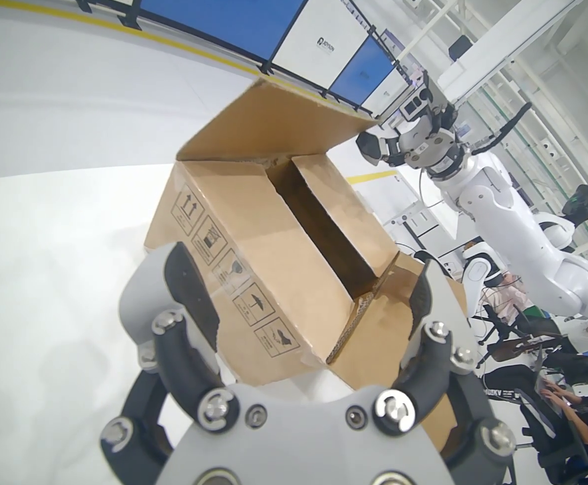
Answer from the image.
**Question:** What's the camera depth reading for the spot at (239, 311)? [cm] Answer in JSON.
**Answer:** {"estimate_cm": 25.5}

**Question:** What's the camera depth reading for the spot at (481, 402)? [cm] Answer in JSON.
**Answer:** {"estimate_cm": 6.5}

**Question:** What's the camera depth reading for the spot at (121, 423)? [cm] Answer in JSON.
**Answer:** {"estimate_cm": 6.4}

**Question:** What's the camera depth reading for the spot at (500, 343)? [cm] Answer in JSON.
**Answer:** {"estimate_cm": 208.1}

